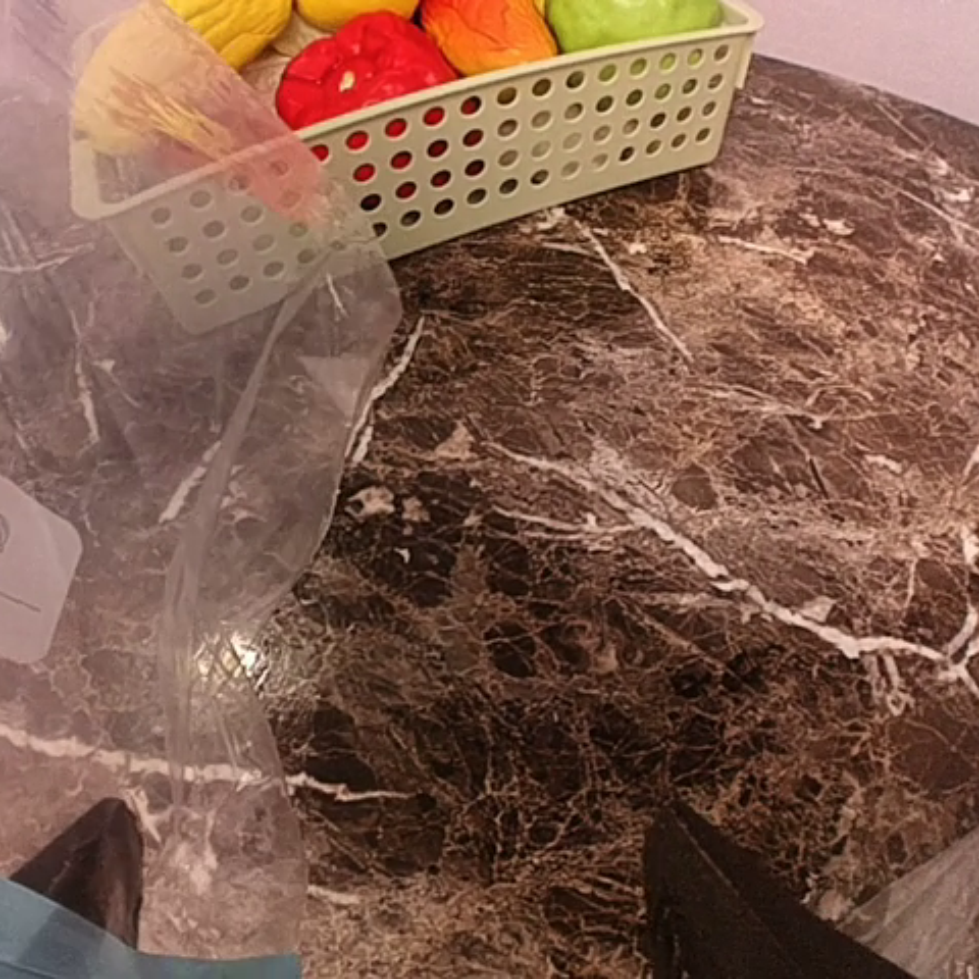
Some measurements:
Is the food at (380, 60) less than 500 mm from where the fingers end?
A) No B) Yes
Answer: B
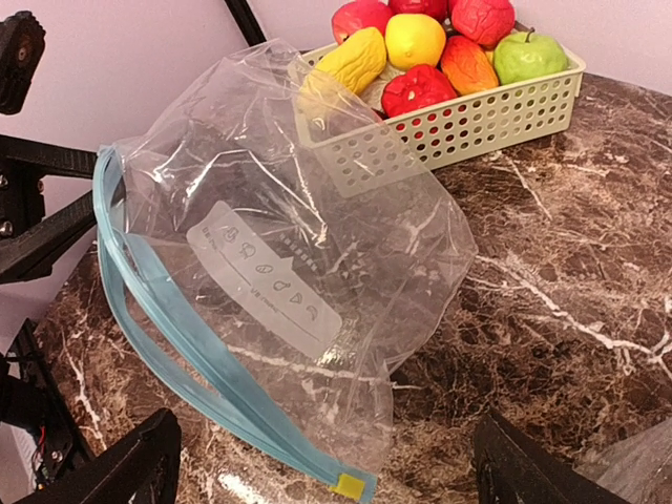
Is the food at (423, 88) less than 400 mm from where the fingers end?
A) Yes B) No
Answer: A
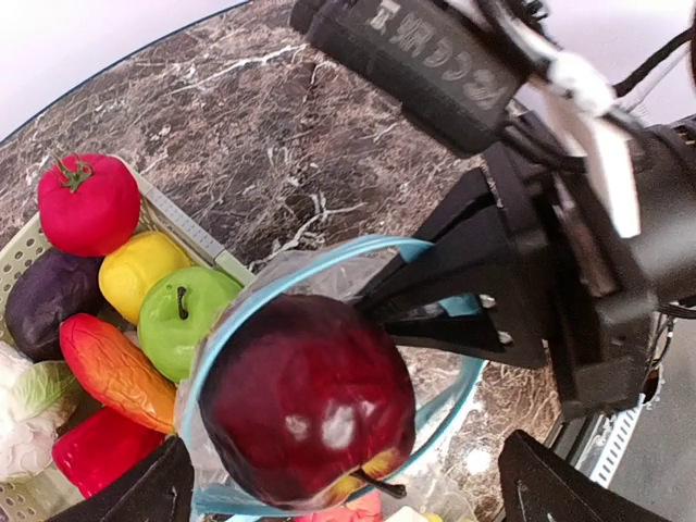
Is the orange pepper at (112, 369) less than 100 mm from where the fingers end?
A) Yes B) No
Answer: B
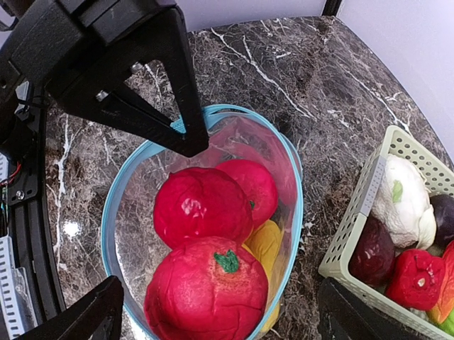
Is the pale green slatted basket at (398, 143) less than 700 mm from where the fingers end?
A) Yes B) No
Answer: A
